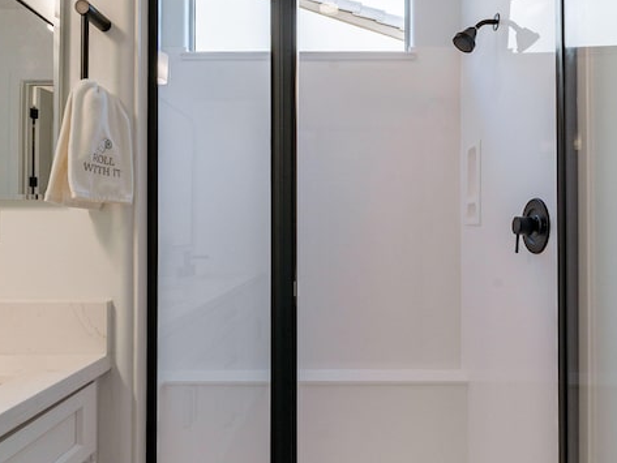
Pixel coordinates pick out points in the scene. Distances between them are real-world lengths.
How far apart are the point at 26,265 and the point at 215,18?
949 millimetres

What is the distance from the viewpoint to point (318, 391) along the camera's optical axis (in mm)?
2278

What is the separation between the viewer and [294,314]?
4.31ft

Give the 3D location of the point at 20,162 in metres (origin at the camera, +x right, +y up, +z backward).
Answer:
(-0.82, 0.20, -1.28)

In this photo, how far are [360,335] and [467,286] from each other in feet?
2.13

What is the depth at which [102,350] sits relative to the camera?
1209mm

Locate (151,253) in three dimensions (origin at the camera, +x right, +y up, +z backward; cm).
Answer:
(-45, -6, -127)

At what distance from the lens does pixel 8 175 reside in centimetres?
127

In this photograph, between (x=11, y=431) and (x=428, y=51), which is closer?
(x=11, y=431)

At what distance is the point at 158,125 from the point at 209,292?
1.73 feet

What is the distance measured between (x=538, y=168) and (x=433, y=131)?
1060 millimetres

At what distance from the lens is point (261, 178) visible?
1.35 meters

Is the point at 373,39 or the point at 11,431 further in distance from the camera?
the point at 373,39

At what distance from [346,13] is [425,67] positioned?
1.77 ft

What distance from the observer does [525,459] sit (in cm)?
144

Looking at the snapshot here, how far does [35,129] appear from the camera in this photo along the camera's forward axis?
127 centimetres

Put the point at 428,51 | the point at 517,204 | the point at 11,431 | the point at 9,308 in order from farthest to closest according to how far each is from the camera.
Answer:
the point at 428,51 → the point at 517,204 → the point at 9,308 → the point at 11,431

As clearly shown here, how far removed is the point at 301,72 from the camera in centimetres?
235

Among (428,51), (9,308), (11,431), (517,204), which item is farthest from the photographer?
(428,51)

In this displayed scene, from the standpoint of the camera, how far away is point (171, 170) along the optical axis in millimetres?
1340

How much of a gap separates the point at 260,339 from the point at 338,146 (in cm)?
134

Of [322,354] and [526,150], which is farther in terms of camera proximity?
[322,354]

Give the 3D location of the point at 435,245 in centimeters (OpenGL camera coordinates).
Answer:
(71, -8, -234)
